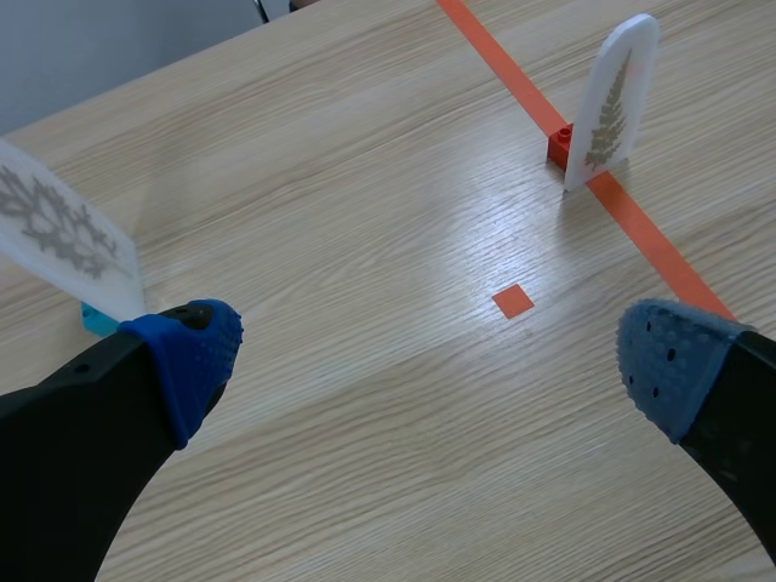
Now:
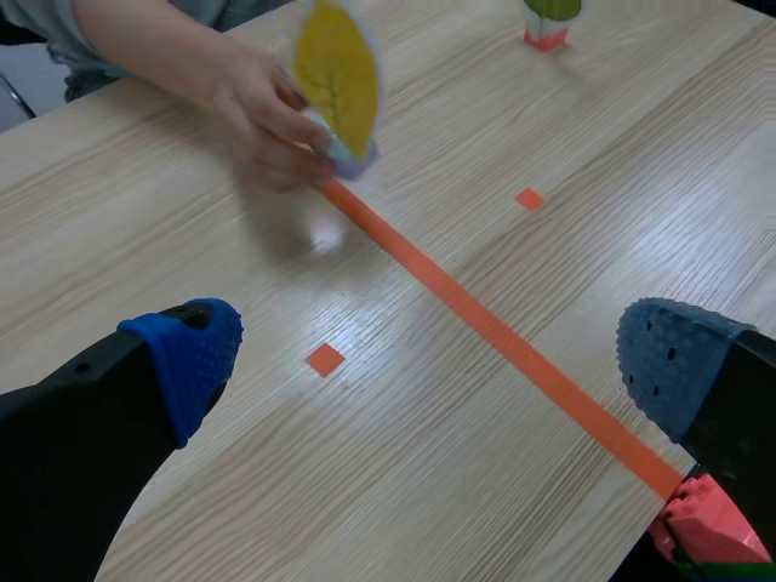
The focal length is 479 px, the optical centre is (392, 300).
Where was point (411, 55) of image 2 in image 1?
out of view
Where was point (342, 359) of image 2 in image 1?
[531, 305]
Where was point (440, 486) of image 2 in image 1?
[612, 462]
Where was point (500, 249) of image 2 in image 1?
[743, 224]
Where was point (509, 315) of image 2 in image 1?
[738, 303]
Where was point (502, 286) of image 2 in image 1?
[736, 267]
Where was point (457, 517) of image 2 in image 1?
[624, 499]
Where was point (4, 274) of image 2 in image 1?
[237, 160]
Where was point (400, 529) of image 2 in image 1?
[559, 490]
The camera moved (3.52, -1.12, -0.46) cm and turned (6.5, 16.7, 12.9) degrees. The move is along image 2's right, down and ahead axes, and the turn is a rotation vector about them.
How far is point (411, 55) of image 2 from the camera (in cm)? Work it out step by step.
In image 1: out of view, so can't triangulate
Estimated depth ~ 48.6 cm
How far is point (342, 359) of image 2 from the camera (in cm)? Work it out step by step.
In image 1: (531, 305)
Lens distortion: small
With the camera's turn undone = (531, 305) rotated by (-6.5, -16.7, -12.9) degrees = (393, 344)
Disparity in x = 393 - 342 = 51 px
Pixels from centre = 393 - 392 = 1 px
Depth = (focal length * move right - pixels from centre * move ahead) / disparity = (479 * 3.52 - 1 * (-0.46)) / 51 = (1686.08 - (-0.46)) / 51 = 1686.54 / 51 = 33.1 cm
